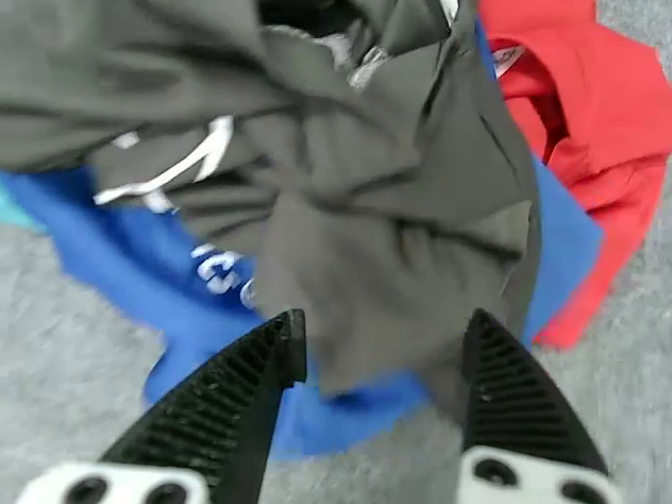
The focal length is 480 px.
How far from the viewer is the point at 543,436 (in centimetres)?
8.3

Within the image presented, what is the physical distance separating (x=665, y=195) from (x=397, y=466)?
0.19m

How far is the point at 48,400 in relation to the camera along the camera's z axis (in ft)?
0.70

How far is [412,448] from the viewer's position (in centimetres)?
24.0

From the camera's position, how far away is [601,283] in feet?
0.77

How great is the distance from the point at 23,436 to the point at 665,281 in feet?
1.03

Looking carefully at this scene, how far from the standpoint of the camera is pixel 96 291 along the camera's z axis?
0.701 ft

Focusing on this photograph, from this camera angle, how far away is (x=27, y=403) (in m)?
0.21

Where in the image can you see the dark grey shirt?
[368, 187]

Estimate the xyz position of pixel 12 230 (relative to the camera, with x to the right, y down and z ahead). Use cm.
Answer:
(-14.1, -0.9, 20.7)

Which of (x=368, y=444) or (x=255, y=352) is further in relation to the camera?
(x=368, y=444)

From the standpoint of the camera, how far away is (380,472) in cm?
23.8

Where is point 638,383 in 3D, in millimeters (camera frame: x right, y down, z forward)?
(155, 67, 253)

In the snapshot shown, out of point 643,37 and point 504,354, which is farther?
point 643,37

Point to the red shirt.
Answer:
(591, 102)

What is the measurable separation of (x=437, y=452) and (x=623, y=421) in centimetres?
9.9

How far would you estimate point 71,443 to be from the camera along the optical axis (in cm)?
21.7

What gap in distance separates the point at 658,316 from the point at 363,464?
0.17 metres

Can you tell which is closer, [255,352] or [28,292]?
[255,352]

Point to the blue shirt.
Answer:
(156, 272)
